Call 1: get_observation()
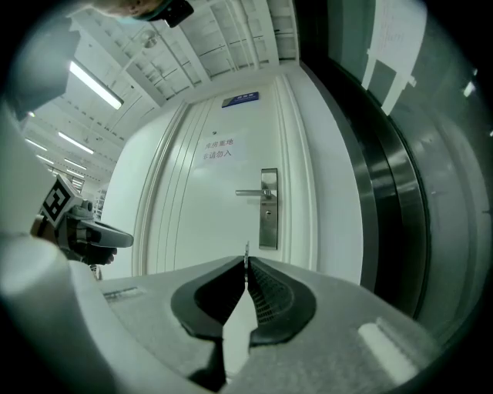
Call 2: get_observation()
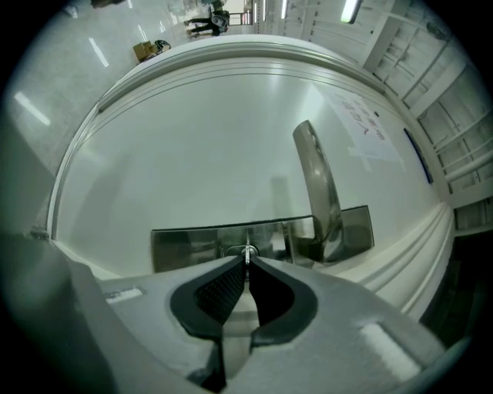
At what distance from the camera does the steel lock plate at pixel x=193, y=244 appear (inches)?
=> 4.8 inches
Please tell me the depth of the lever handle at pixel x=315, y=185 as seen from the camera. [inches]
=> 3.5 inches
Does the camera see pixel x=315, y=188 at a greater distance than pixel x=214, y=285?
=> yes
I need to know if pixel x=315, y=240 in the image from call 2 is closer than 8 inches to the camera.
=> yes
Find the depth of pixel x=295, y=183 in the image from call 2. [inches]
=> 5.8 inches
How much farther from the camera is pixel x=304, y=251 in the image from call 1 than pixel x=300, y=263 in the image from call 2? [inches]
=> 8.2 inches
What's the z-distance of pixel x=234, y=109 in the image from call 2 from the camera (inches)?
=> 7.8 inches
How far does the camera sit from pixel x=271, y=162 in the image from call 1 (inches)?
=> 20.1 inches
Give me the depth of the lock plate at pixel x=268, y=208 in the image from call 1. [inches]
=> 17.7 inches
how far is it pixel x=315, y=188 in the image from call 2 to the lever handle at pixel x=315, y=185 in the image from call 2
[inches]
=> 0.1 inches
